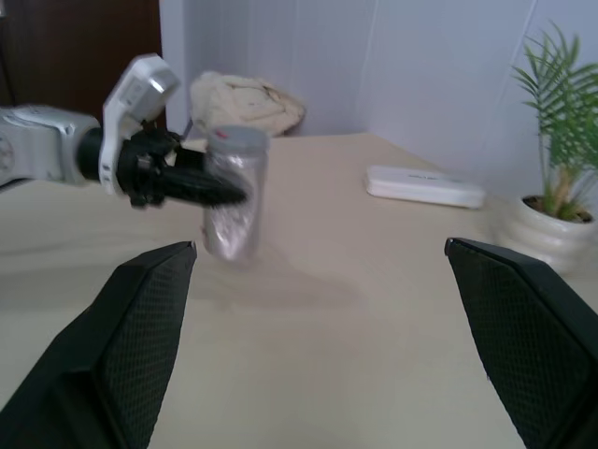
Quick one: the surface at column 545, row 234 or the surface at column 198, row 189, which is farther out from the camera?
the surface at column 545, row 234
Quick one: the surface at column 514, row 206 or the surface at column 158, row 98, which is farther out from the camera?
the surface at column 514, row 206
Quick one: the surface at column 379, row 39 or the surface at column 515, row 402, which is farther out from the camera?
the surface at column 379, row 39
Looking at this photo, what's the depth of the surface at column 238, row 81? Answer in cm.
129.2 cm
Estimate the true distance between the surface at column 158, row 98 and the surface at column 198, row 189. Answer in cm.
7.3 cm
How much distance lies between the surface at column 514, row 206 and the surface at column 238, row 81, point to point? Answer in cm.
105.4 cm
